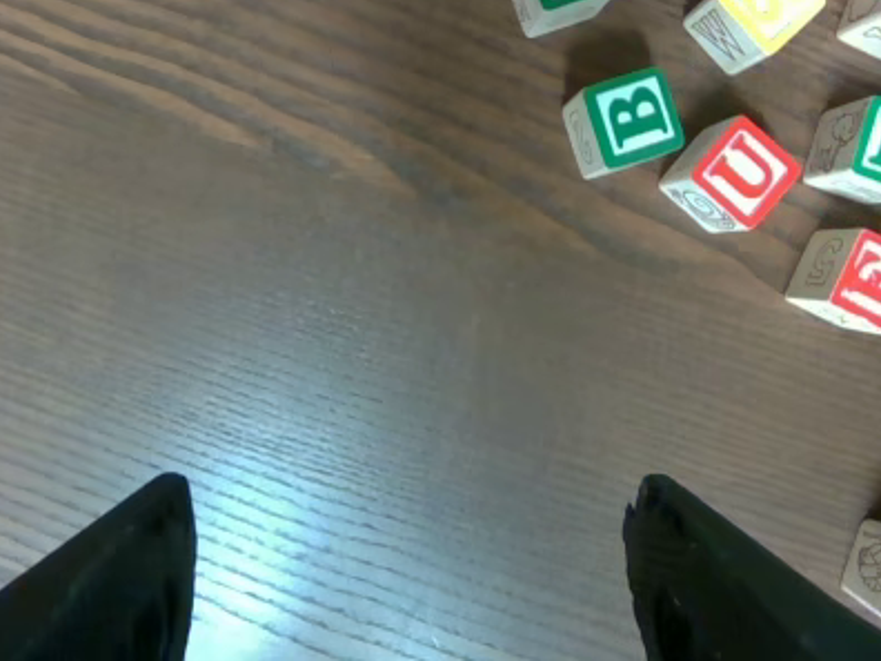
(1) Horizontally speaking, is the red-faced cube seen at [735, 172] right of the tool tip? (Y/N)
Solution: Y
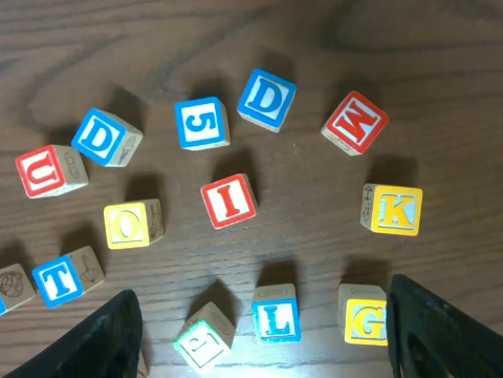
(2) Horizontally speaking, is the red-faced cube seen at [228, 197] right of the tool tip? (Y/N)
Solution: N
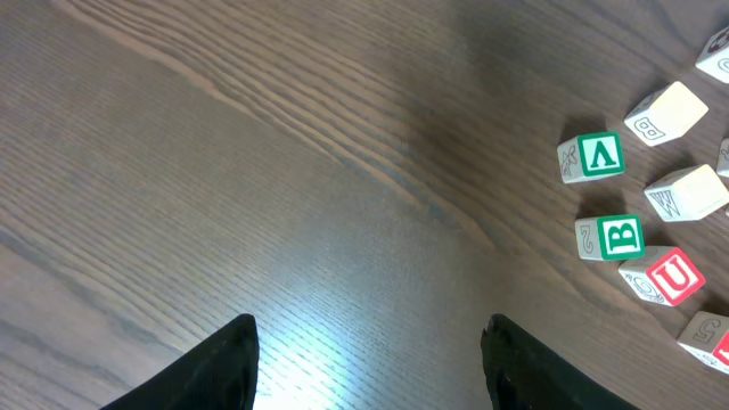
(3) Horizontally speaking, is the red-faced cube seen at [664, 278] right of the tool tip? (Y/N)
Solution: Y
